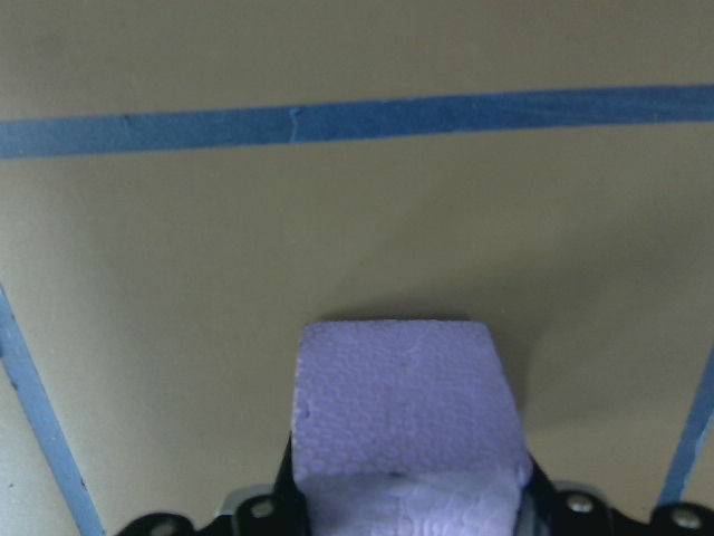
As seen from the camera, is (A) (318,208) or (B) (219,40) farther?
(A) (318,208)

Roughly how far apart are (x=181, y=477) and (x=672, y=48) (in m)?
0.217

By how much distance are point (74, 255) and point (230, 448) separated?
0.296 feet

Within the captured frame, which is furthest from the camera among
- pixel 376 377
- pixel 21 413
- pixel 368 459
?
pixel 21 413

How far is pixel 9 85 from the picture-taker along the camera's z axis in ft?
0.435

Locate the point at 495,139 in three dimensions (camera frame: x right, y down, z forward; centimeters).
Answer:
(3.7, -3.5, 14.5)

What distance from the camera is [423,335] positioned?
15.9 cm

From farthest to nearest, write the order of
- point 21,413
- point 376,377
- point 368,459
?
point 21,413 → point 376,377 → point 368,459

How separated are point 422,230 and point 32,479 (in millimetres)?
178

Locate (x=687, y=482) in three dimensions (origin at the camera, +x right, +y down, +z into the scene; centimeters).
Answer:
(13.7, 9.2, 21.6)

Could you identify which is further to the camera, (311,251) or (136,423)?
(136,423)

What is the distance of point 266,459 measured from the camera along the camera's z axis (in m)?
0.198

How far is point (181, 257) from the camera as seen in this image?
15.8cm

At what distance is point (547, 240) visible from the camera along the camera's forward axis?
161 mm

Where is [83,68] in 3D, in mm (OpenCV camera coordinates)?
(-72, -50, 132)

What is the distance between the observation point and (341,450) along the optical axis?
124 mm

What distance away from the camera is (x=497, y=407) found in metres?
0.135

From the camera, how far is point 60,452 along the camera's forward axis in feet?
0.630

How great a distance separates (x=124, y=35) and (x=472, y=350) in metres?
0.127

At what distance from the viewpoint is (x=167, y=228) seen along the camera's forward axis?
153mm

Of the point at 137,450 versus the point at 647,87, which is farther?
the point at 137,450

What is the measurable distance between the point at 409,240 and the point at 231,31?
0.248 ft

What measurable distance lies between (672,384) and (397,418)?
121 millimetres
